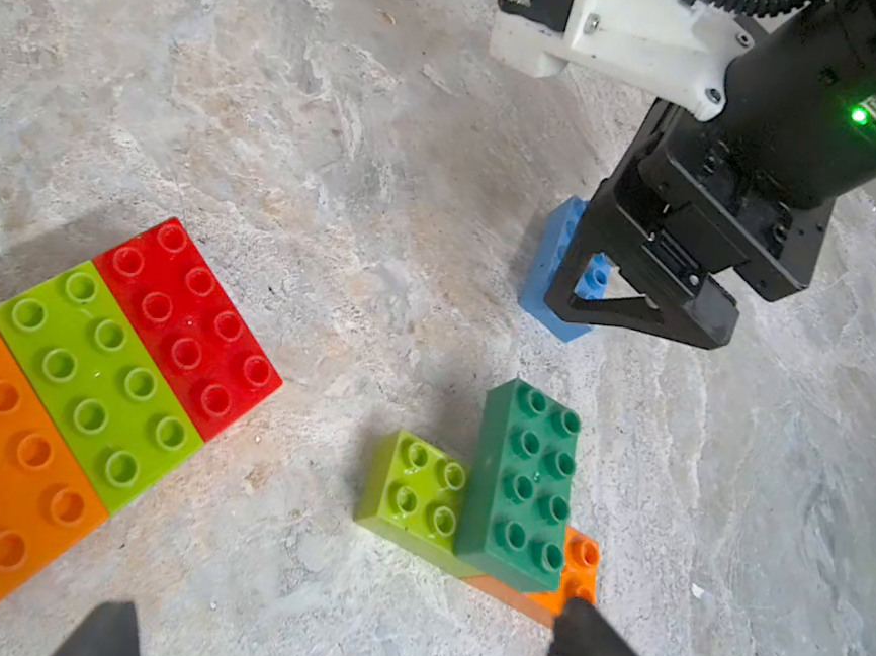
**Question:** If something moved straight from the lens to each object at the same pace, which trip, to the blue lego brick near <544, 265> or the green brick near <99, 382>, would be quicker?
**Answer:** The green brick.

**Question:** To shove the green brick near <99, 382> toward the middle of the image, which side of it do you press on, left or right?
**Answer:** Left.

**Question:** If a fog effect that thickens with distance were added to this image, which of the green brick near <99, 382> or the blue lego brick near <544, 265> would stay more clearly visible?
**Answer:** The green brick.

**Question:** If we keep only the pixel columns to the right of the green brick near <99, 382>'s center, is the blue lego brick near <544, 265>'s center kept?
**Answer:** Yes.

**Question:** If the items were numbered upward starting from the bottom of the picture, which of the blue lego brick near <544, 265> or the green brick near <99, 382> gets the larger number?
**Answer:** The blue lego brick.

